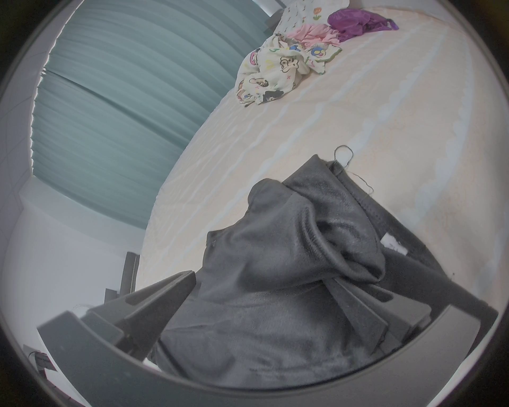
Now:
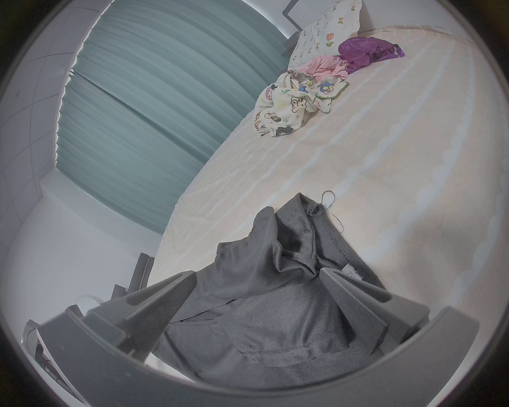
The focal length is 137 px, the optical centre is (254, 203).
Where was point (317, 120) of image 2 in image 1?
[311, 81]
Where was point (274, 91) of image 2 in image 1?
[260, 53]
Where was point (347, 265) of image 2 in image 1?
[386, 235]
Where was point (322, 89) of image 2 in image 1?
[313, 53]
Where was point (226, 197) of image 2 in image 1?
[208, 176]
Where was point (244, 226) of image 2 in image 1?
[234, 204]
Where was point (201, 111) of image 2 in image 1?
[177, 94]
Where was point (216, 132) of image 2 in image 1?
[197, 116]
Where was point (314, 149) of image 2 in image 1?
[313, 106]
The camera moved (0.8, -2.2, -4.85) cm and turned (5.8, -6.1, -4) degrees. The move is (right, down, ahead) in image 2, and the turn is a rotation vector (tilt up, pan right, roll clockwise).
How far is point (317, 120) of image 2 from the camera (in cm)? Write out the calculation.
In image 1: (311, 81)
Lens distortion: too large to triangulate
Depth ≈ 24.7 cm
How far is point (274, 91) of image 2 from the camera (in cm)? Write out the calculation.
In image 1: (260, 53)
Lens distortion: too large to triangulate
Depth ≈ 25.7 cm
